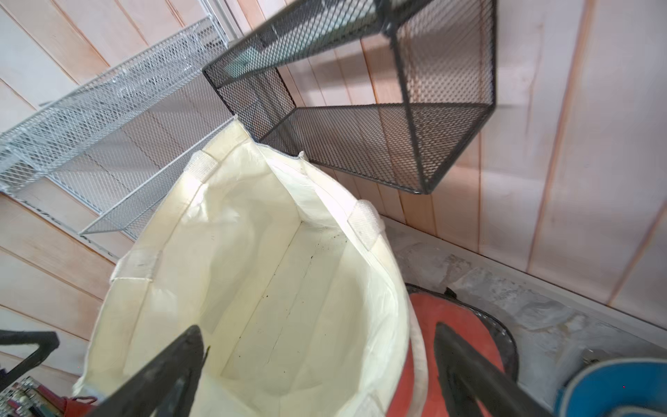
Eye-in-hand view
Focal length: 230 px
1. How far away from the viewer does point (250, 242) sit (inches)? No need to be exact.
15 inches
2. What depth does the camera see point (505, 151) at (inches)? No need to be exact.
11 inches
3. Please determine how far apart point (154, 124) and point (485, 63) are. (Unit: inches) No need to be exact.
20 inches
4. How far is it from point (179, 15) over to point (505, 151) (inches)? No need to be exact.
22 inches
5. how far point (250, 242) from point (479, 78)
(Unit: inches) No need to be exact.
14 inches
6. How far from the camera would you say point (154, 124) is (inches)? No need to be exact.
17 inches
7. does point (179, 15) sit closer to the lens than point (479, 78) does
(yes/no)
No
